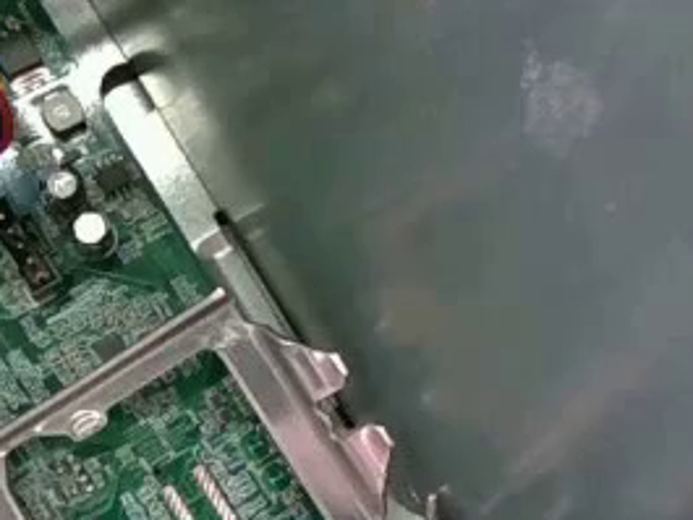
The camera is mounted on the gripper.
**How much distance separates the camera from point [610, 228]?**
6.6 centimeters

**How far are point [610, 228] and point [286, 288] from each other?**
11.2 centimeters

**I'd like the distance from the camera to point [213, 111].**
15.0 centimeters

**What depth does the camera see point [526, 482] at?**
11.2 centimeters

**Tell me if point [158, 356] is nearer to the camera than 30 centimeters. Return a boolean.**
true

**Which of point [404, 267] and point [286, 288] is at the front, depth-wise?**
point [404, 267]

